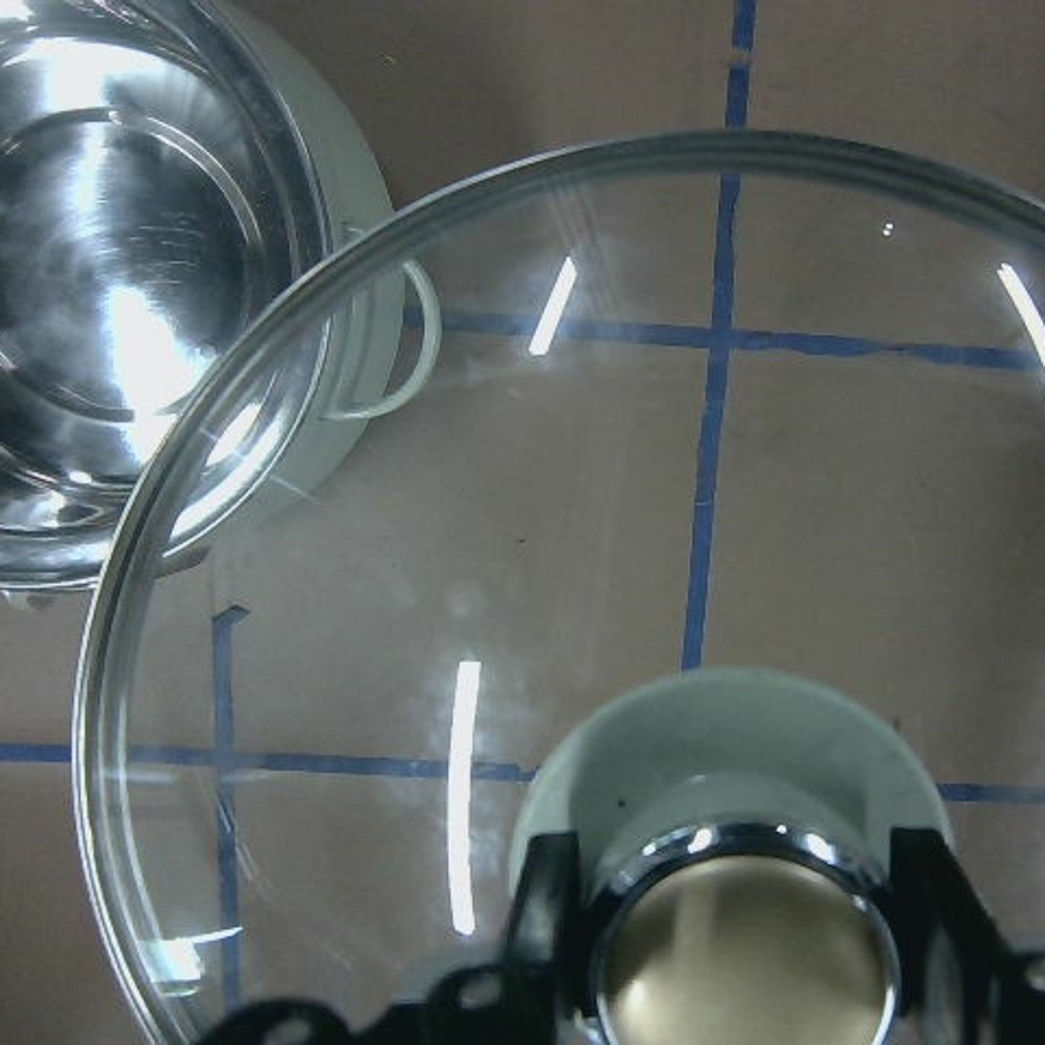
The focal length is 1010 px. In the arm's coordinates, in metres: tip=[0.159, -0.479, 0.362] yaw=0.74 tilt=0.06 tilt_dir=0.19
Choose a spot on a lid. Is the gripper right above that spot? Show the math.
Lid: at (795, 403)
Spot straight below the gripper: (732, 887)
Error right in the image ≈ 0.077 m
Error up in the image ≈ 0.065 m
Image right, in the arm's axes = (cos(yaw), sin(yaw)) = (cos(0.74), sin(0.74)) = (0.738, 0.674)
Image up, in the arm's axes = (-sin(yaw), cos(yaw)) = (-0.674, 0.738)
Move = error right * image right + error up * image up = 0.077 * (0.738, 0.674) + 0.065 * (-0.674, 0.738) = (0.013, 0.100) m
New position = tip + move = (0.159, -0.479) + (0.013, 0.100) = (0.172, -0.379) m
Distance to move = sqrt(0.013^2 + 0.100^2) = 0.101 m
Lined up (within 0.02 m)? 0.101 >= 0.02, so no
